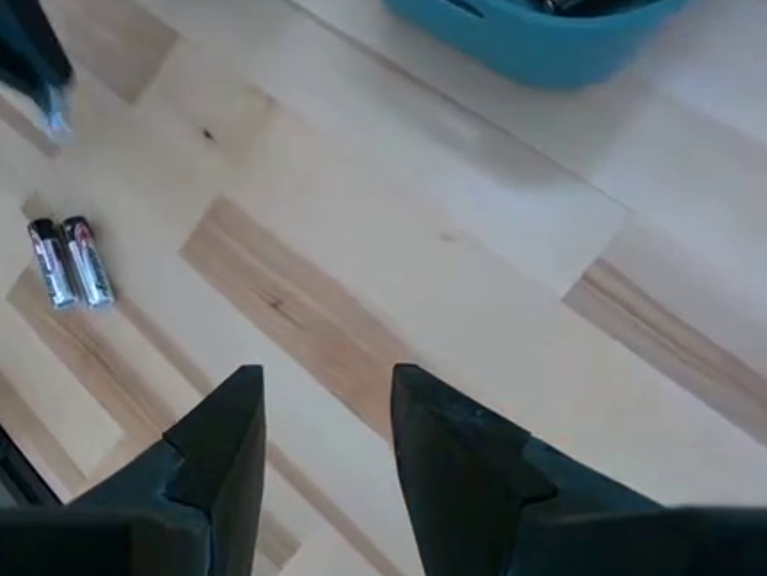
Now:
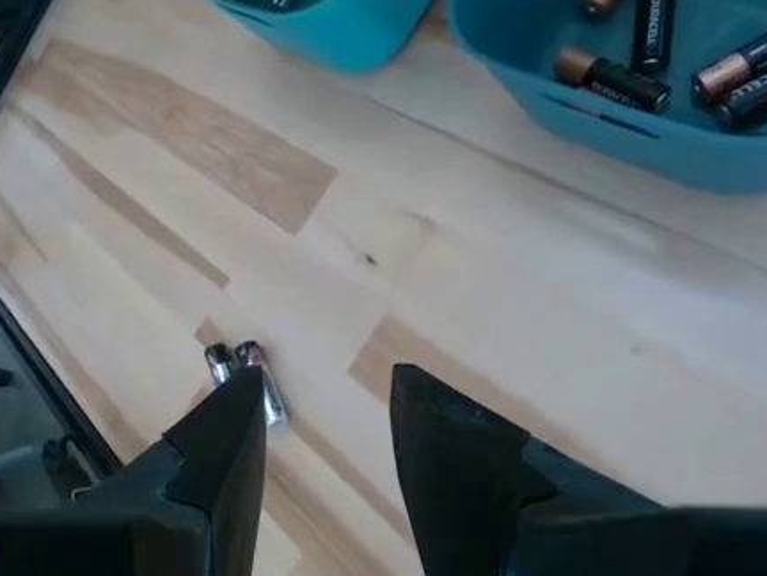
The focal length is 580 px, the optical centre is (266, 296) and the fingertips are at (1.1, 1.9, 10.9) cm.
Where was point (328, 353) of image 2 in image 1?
[158, 232]
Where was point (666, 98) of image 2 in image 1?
out of view
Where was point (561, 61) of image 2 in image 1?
out of view
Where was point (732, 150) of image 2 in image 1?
[555, 34]
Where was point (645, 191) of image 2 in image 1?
[477, 84]
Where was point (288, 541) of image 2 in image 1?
[111, 421]
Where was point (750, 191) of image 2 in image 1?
[566, 86]
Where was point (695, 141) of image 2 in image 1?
[520, 21]
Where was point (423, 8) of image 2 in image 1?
out of view
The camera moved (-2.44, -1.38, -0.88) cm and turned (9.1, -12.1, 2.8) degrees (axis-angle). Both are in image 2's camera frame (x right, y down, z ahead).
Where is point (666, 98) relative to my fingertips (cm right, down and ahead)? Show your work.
Same point in image 1: out of view, so can't triangulate
Depth ≈ 23.7 cm
Right of the camera ≈ 16.6 cm
Down from the camera ≈ -8.2 cm
From the fingertips = (right, down, depth) - fingertips = (16.6, -8.2, 23.7) - (1.1, 1.9, 10.9) = (15.5, -10.1, 12.8) cm
Between the fingers? no
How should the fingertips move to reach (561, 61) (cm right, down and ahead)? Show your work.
Same point in image 1: out of view, so can't triangulate
Depth ≈ 26.2 cm
Right of the camera ≈ 13.5 cm
Down from the camera ≈ -10.7 cm
From the fingertips = (right, down, depth) - fingertips = (13.5, -10.7, 26.2) - (1.1, 1.9, 10.9) = (12.4, -12.6, 15.3) cm
Between the fingers? no
